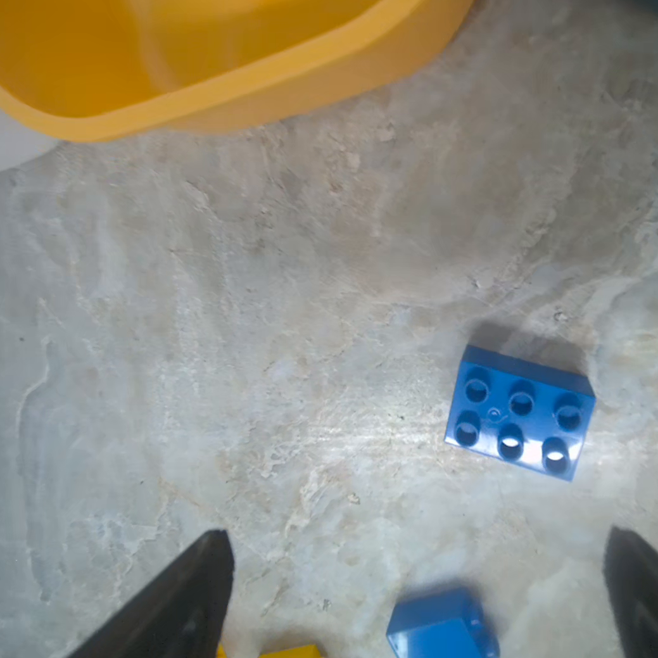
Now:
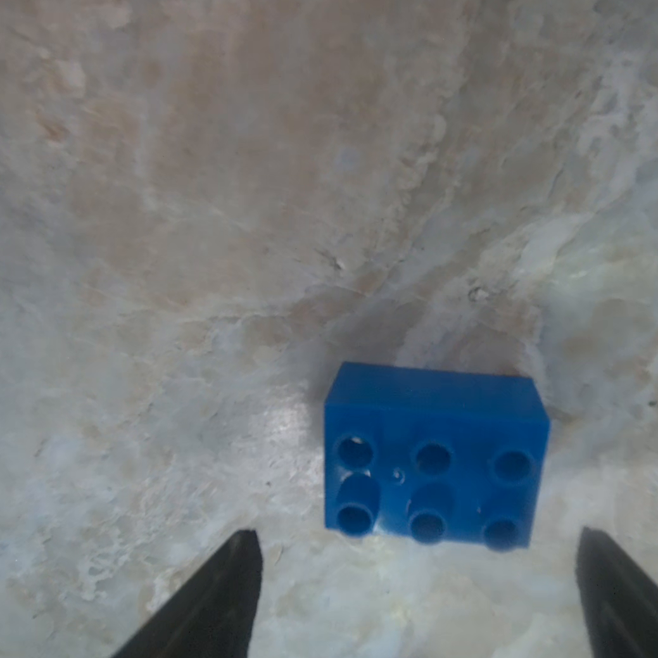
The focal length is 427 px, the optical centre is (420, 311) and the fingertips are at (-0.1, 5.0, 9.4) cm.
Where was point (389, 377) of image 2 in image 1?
[497, 357]
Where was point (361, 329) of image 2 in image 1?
[482, 326]
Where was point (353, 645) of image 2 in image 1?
[431, 553]
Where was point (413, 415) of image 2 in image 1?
[513, 377]
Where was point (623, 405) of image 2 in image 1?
[648, 408]
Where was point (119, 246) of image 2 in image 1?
[352, 253]
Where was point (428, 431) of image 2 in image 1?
[521, 386]
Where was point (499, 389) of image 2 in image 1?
[567, 375]
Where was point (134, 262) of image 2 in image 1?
[358, 264]
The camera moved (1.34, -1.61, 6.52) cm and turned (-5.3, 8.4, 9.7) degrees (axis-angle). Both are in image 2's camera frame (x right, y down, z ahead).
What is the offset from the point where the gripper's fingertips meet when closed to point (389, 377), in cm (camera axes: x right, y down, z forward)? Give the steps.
In image 1: (497, 357)
Lens distortion: small
Without the rotation = (497, 357) rotated by (5.3, -8.4, -9.7) degrees = (437, 309)
Disparity in y = 309 - 377 = -68 px
Pixels from centre = 309 - 311 = -2 px
Depth = (focal length * move down - pixels from centre * move ahead) / disparity = (427 * (-1.61) - (-2) * 6.52) / (-68) = (-687.47 - (-13.04)) / (-68) = -674.43 / (-68) = 9.9 cm
Right of the camera = (x - centre x) * depth / focal length = (389 - 420) * 9.9 / 427 = -0.7 cm
Down from the camera = (y - centre y) * depth / focal length = (377 - 311) * 9.9 / 427 = 1.5 cm
From the fingertips = (right, down, depth) - fingertips = (-0.7, 1.5, 9.9) - (-0.1, 5.0, 9.4) = (-0.6, -3.5, 0.5) cm
Would the fingertips close on that exact spot? no
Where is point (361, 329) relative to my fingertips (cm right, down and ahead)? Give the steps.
In image 1: (482, 326)
Lens distortion: small
Without the rotation = (482, 326) rotated by (5.3, -8.4, -9.7) degrees = (418, 281)
Disparity in x = 418 - 361 = 57 px
Pixels from centre = 418 - 420 = -2 px
Depth = (focal length * move right - pixels from centre * move ahead) / disparity = (427 * 1.34 - (-2) * 6.52) / 57 = (572.18 - (-13.04)) / 57 = 585.22 / 57 = 10.3 cm
Right of the camera = (x - centre x) * depth / focal length = (361 - 420) * 10.3 / 427 = -1.4 cm
Down from the camera = (y - centre y) * depth / focal length = (329 - 311) * 10.3 / 427 = 0.4 cm
From the fingertips = (right, down, depth) - fingertips = (-1.4, 0.4, 10.3) - (-0.1, 5.0, 9.4) = (-1.3, -4.6, 0.9) cm
Would the fingertips close on that exact spot? no
